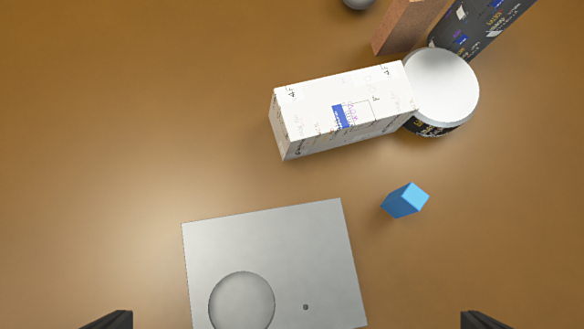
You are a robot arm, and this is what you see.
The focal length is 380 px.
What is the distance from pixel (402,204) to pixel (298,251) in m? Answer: ~0.10 meters.
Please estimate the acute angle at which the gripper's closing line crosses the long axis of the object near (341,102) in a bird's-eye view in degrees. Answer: ~18°.
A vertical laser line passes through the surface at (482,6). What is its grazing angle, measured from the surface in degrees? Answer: ~0°.
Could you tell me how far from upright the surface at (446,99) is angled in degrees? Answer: ~90°.
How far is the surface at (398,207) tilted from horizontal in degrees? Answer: ~90°.
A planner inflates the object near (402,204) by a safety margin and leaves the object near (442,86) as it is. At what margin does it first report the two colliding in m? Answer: ~0.07 meters.
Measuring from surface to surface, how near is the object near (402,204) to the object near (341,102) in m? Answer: ~0.06 meters.
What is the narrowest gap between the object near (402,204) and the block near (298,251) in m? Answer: ~0.05 meters.
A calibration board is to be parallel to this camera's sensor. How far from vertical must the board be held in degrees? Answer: ~73°.
